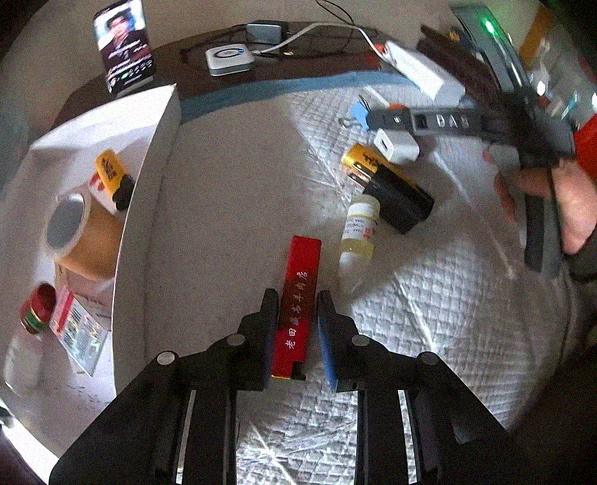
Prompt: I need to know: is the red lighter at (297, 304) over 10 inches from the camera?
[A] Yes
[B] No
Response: B

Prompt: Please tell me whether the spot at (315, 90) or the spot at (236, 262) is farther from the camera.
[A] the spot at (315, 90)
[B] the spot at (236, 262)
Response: A

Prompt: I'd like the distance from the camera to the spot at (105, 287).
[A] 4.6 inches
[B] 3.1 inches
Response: A

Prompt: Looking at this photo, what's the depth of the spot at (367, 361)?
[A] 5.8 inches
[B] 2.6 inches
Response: B

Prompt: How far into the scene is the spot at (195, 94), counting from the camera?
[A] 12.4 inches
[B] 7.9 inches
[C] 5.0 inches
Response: B

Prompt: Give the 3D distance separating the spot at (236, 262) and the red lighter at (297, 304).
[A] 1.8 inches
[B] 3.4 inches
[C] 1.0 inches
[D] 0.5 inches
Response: A

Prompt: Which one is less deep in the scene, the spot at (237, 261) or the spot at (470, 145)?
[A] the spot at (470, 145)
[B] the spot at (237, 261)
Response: B

